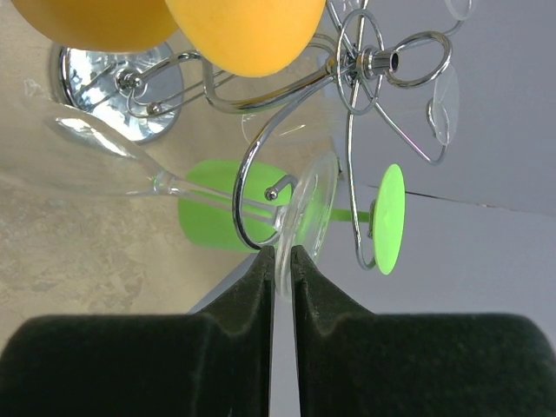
Pixel (6,296) lies at roughly 0.36 metres from the camera.
From the look of it, pixel (443,305) is 0.50 metres from the camera.
The distance between the lens and pixel (541,174) is 0.54 metres.
Depth comparison of pixel (419,109) and pixel (39,15): the farther is pixel (419,109).
Relative to the camera, pixel (25,29) is deeper than pixel (314,21) by 0.19 metres.
